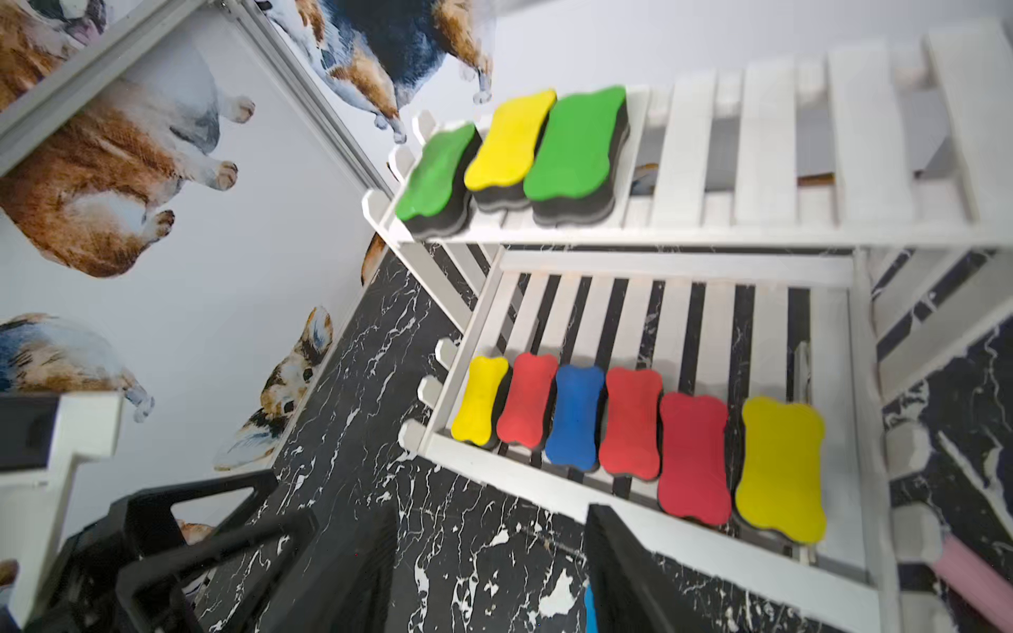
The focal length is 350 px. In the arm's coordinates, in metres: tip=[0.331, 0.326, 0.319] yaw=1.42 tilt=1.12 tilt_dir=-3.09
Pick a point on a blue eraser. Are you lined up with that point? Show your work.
Blue eraser: pixel (571, 449)
Spot straight below the gripper: (601, 563)
Error right in the image ≈ -0.010 m
Error up in the image ≈ 0.062 m
Image right, in the arm's axes = (cos(yaw), sin(yaw)) = (cos(1.42), sin(1.42)) = (0.150, 0.989)
Image up, in the arm's axes = (-sin(yaw), cos(yaw)) = (-0.989, 0.150)
Move = error right · image right + error up · image up = -0.010 · (0.150, 0.989) + 0.062 · (-0.989, 0.150) = (-0.063, -0.001) m
New position = tip + move = (0.331, 0.326) + (-0.063, -0.001) = (0.268, 0.325) m
Length of the move = √((-0.063)² + (-0.001)²) = 0.063 m
Lined up (within 0.02 m)? 0.063 ≥ 0.02, so no
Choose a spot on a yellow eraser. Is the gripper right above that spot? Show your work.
Yellow eraser: pixel (779, 502)
Spot straight below the gripper: (601, 563)
Error right in the image ≈ 0.098 m
Error up in the image ≈ 0.025 m
Image right, in the arm's axes = (cos(yaw), sin(yaw)) = (cos(1.42), sin(1.42)) = (0.150, 0.989)
Image up, in the arm's axes = (-sin(yaw), cos(yaw)) = (-0.989, 0.150)
Move = error right · image right + error up · image up = 0.098 · (0.150, 0.989) + 0.025 · (-0.989, 0.150) = (-0.010, 0.101) m
New position = tip + move = (0.331, 0.326) + (-0.010, 0.101) = (0.321, 0.427) m
Length of the move = √((-0.010)² + 0.101²) = 0.101 m
Lined up (within 0.02 m)? 0.101 ≥ 0.02, so no
